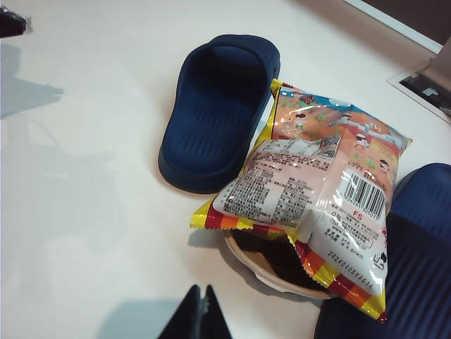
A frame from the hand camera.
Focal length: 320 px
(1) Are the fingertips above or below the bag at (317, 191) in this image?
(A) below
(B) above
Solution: A
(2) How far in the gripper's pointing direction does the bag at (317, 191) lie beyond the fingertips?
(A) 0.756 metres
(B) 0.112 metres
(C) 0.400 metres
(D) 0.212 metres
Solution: B
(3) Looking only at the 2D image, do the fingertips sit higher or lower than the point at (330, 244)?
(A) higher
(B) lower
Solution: B
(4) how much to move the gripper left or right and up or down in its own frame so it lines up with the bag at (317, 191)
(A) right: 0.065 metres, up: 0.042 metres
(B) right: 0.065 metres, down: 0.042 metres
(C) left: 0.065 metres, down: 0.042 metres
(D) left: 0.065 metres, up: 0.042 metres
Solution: B
